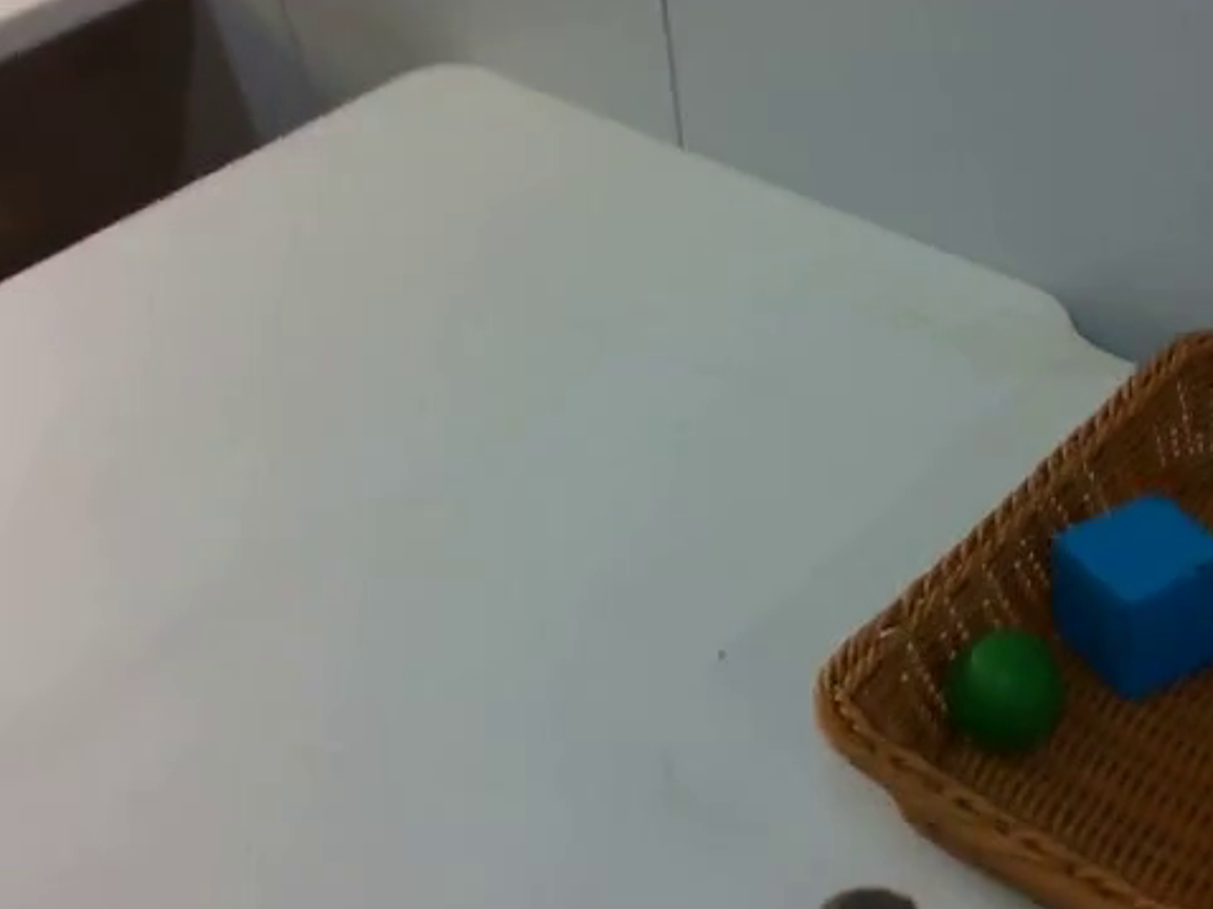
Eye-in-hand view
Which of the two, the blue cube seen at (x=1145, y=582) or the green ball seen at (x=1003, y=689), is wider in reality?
The blue cube
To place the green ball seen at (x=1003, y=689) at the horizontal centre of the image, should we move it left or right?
Left
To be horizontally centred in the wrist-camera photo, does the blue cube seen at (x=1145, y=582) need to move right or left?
Left
